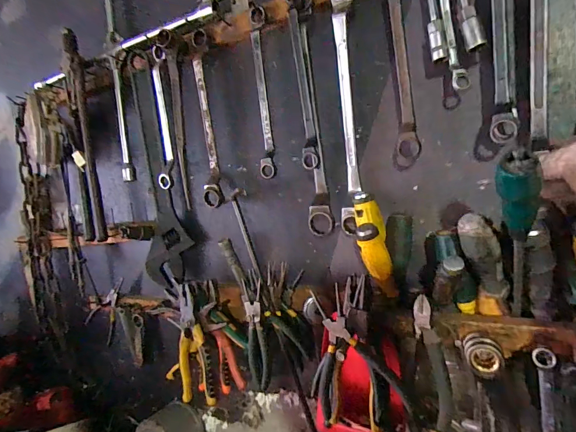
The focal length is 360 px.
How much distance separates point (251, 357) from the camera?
0.544m

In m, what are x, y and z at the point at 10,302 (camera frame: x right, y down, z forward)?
(-0.870, 0.271, 1.085)

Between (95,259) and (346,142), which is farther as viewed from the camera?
(95,259)

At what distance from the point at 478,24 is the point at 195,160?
47.8 centimetres

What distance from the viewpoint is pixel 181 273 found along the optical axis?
2.233 feet

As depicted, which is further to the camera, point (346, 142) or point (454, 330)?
point (346, 142)

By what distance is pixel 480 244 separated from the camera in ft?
1.264

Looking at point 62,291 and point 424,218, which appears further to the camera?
point 62,291

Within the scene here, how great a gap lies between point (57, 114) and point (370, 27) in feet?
2.021

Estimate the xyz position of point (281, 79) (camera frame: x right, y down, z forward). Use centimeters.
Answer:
(-1.1, -21.7, 57.7)

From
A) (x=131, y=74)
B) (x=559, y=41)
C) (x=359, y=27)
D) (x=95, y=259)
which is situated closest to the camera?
(x=559, y=41)

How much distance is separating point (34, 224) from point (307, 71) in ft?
2.458

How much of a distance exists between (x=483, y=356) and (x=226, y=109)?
51.4 cm

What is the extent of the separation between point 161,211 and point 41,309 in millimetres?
487

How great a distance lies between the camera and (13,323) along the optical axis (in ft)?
3.619

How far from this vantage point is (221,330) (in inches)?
23.28

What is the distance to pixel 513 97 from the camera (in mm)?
424

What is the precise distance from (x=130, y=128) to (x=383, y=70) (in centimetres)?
46.2

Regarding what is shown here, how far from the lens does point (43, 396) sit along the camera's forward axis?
2.971 feet

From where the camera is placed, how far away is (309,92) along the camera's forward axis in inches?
20.27

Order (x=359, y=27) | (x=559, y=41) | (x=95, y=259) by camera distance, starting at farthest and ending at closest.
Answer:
1. (x=95, y=259)
2. (x=359, y=27)
3. (x=559, y=41)

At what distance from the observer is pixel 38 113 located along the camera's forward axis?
0.703 metres

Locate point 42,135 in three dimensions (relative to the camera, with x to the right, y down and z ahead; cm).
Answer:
(-49.8, -16.4, 70.6)
